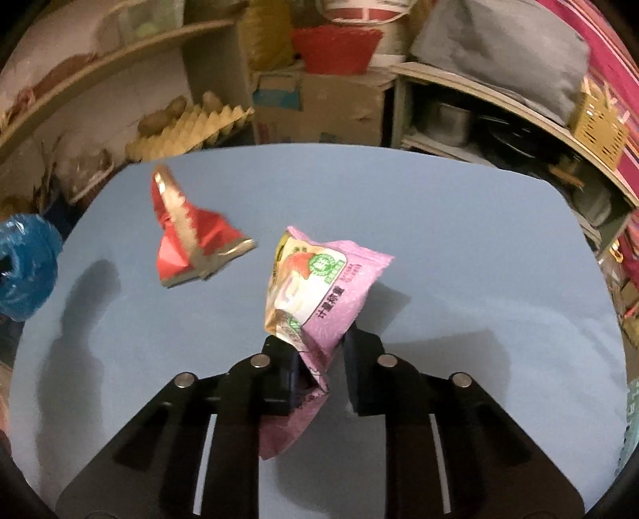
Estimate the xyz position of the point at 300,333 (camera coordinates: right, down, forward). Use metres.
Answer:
(-0.007, 0.030, 0.090)

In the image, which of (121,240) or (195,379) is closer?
(195,379)

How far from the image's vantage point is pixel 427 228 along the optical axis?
0.189 metres

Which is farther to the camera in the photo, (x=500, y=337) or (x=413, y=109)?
(x=413, y=109)

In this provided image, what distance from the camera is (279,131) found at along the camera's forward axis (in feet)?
1.910

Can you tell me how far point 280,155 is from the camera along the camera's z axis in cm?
25.7

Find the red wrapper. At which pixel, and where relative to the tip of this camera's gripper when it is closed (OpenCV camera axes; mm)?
(188, 236), offset (-89, -49, 21)

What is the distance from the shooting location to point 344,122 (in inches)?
18.52

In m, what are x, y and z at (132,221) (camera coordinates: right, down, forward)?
(-0.212, -0.038, 0.220)

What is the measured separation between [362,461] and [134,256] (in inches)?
9.62

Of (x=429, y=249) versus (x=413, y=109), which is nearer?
(x=429, y=249)

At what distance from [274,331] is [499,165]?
696 millimetres

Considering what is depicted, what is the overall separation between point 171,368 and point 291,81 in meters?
0.582

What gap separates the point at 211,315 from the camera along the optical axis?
5.97 inches

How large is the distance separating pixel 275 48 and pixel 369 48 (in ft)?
0.978

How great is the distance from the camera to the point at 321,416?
11.2cm

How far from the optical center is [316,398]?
0.085 m

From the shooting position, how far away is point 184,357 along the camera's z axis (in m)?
0.133

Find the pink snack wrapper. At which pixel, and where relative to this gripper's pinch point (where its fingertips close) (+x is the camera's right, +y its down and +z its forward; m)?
(320, 296), offset (-0.001, -0.020, -0.032)
